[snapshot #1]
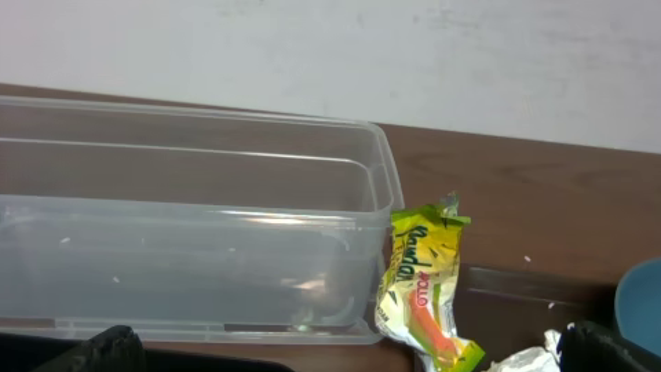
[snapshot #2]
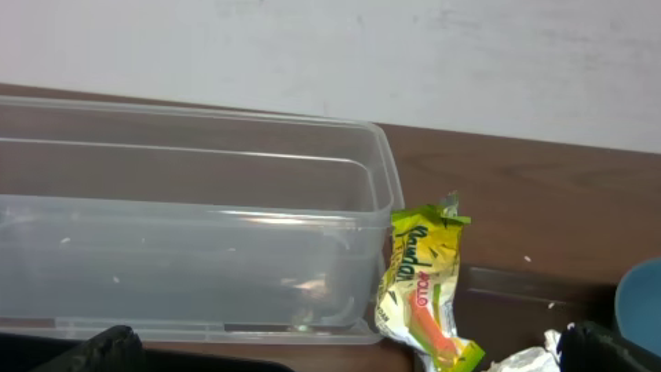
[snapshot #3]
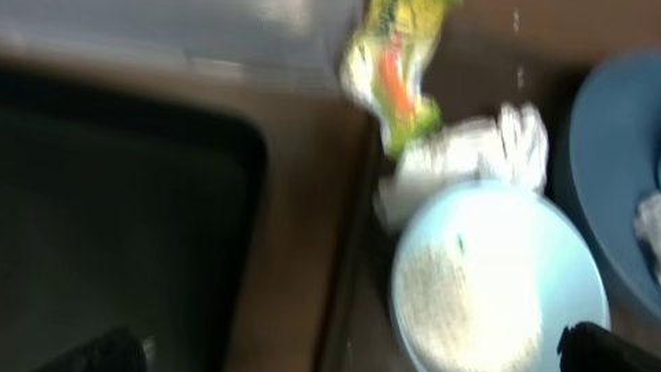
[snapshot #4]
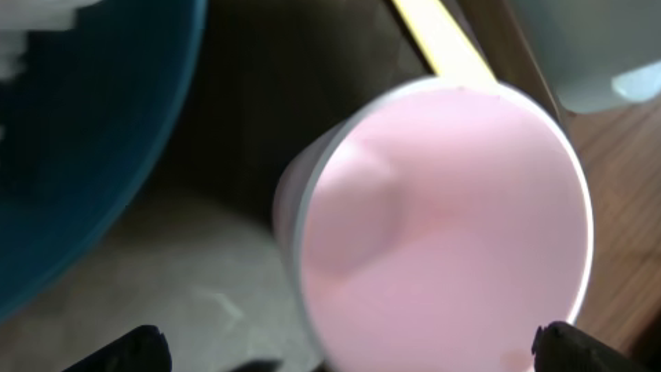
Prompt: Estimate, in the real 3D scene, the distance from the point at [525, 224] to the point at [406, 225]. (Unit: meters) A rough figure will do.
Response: 0.05 m

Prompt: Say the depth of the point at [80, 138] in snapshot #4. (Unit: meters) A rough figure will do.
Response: 0.13 m

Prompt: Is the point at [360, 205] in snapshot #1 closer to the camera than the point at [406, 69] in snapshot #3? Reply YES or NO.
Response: NO

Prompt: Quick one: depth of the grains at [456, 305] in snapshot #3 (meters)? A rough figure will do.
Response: 0.25 m

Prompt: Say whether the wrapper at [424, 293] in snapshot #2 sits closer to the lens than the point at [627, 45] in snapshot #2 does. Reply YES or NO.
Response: YES

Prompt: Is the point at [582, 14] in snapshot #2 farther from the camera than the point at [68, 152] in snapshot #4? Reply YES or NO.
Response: YES

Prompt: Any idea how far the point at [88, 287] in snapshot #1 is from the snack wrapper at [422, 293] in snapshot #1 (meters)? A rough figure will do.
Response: 0.21 m

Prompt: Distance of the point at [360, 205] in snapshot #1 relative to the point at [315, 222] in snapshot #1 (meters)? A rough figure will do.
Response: 0.12 m

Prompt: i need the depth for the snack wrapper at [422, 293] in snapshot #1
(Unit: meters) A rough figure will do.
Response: 0.26 m

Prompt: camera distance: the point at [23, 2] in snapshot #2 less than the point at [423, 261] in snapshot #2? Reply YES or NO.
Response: NO

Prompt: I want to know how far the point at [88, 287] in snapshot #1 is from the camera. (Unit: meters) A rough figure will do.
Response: 0.29 m

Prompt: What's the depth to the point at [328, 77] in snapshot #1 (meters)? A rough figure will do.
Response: 0.59 m

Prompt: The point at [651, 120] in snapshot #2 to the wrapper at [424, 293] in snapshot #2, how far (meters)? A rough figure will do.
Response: 0.51 m

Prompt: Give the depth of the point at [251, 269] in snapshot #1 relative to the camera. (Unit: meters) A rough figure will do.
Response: 0.28 m

